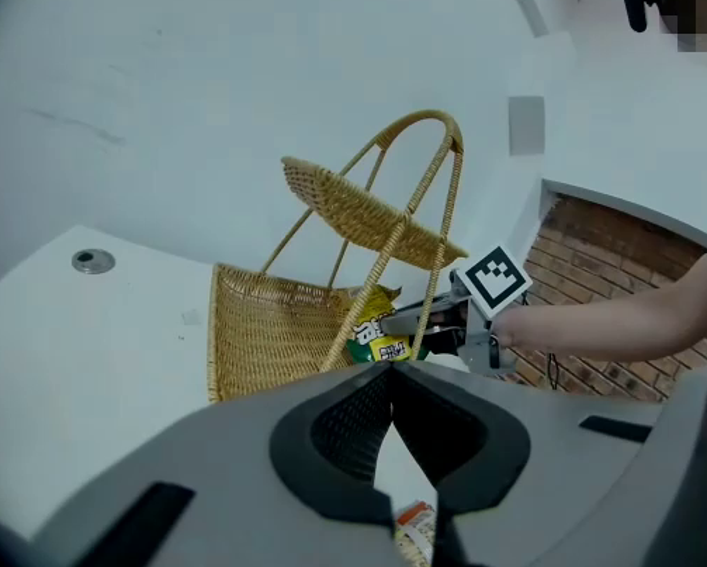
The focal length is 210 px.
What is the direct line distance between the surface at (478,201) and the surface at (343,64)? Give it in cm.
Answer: Roughly 62.8 cm.
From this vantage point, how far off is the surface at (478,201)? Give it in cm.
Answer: Estimated at 66.2 cm.
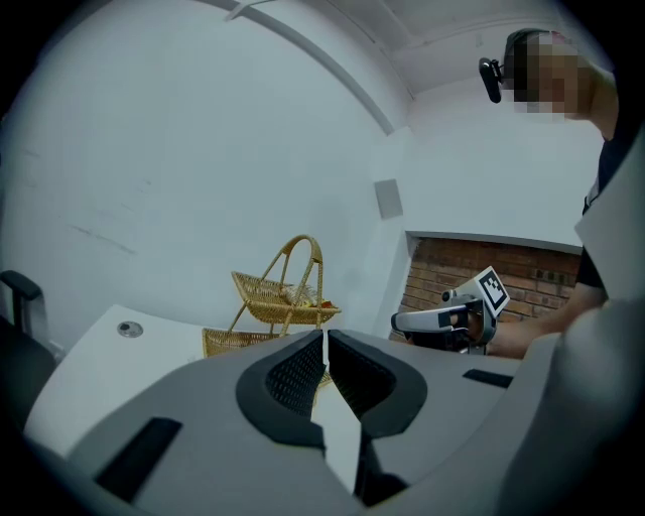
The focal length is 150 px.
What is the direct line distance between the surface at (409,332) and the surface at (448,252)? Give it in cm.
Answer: Roughly 81.9 cm.
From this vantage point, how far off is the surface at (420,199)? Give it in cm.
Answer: Estimated at 77.3 cm.
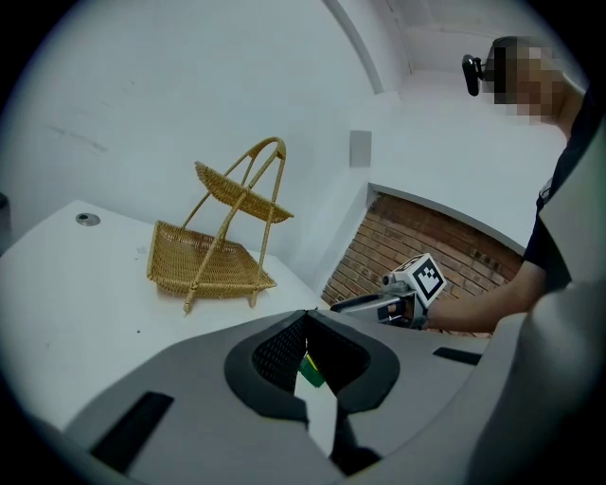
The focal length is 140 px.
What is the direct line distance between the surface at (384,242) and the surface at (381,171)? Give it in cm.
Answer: Roughly 43.5 cm.
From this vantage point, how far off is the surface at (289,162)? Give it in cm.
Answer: Estimated at 59.3 cm.
